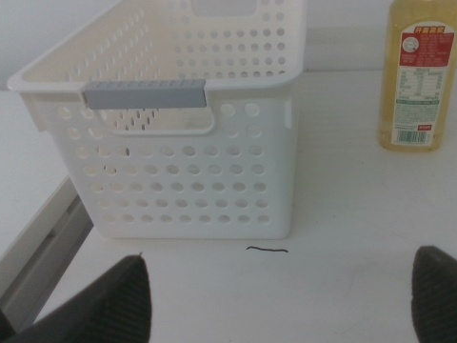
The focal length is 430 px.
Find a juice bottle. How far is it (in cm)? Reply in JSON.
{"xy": [423, 77], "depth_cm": 37.0}
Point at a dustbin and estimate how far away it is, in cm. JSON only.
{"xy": [168, 151], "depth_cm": 28.6}
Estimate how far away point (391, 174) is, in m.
0.399
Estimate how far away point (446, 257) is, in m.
0.107
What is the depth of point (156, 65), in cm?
48.9
